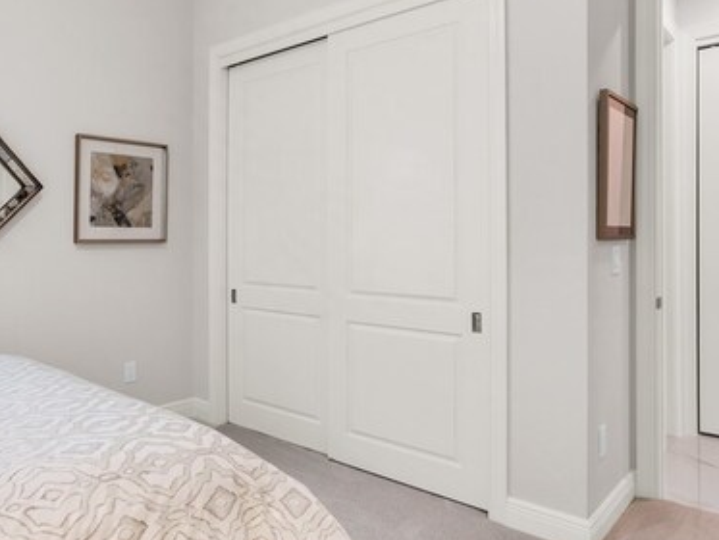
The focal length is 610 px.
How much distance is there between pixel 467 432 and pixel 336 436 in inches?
29.7

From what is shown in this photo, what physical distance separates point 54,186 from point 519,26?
238cm

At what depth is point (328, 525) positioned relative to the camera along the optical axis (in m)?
1.51

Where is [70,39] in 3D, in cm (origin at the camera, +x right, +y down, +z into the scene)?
(-157, -126, 302)

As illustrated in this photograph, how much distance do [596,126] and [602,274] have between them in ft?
1.91

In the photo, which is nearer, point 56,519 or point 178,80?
point 56,519

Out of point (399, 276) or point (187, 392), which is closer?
point (399, 276)

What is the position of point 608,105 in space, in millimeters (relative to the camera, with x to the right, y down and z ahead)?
(935, -642, 2492)

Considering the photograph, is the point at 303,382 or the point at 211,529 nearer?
the point at 211,529

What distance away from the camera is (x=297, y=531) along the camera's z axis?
4.75 feet

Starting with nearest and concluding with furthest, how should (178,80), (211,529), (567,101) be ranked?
(211,529)
(567,101)
(178,80)

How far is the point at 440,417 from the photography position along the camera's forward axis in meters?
2.87

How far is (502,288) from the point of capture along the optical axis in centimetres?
261

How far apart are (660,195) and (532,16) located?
1.05 meters

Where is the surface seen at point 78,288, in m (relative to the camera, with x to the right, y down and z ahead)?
(-1.56, 0.10, 3.17)

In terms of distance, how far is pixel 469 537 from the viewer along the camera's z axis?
2.53 metres

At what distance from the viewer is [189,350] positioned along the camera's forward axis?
3.83 meters

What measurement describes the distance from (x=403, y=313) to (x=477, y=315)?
0.37 metres

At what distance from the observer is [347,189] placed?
122 inches

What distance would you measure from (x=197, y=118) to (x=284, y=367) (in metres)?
1.64

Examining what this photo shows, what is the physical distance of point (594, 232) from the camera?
249 centimetres

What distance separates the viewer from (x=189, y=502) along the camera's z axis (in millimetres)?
1318

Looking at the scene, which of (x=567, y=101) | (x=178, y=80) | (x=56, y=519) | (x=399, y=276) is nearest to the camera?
(x=56, y=519)
